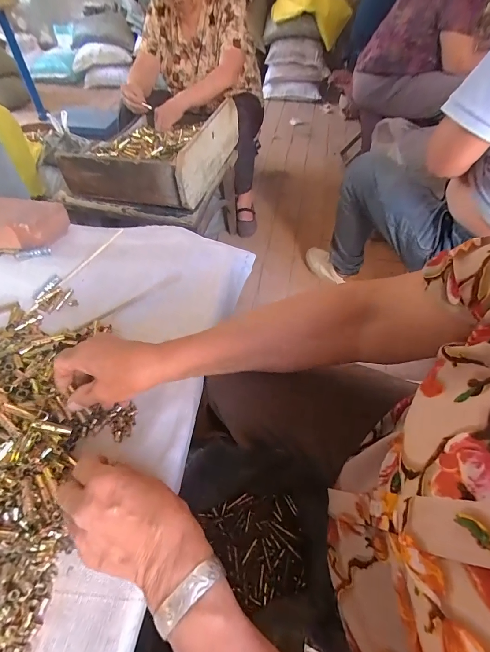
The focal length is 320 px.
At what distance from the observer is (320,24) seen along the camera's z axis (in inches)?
70.16

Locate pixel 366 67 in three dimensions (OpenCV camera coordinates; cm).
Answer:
(53.3, -113.5, 141.2)

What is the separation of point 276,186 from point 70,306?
1309mm

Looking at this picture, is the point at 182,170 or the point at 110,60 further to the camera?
the point at 110,60

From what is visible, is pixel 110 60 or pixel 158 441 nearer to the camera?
pixel 158 441

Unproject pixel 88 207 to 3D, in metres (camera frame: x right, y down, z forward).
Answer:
(-0.434, -0.328, 0.895)

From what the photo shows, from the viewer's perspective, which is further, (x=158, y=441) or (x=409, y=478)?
(x=158, y=441)

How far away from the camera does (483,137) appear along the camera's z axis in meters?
0.595

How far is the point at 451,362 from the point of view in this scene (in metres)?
0.224

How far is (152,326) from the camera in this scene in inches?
17.60

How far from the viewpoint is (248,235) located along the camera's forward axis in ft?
4.693

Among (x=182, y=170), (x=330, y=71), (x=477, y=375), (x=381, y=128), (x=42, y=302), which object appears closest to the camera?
(x=477, y=375)

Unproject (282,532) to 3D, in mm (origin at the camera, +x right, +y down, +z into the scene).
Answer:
(60, 335, 524)

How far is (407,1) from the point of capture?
1.281 m

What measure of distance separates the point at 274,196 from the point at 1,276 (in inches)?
50.36

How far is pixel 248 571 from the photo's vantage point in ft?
1.599

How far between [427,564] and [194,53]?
1.497 metres

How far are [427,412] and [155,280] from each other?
383mm

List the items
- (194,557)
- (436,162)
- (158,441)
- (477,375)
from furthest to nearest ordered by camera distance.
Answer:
1. (436,162)
2. (158,441)
3. (194,557)
4. (477,375)

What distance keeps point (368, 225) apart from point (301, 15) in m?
1.883

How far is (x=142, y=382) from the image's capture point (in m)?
0.315

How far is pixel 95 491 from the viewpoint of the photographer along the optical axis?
254 mm

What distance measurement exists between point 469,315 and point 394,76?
166.6 cm
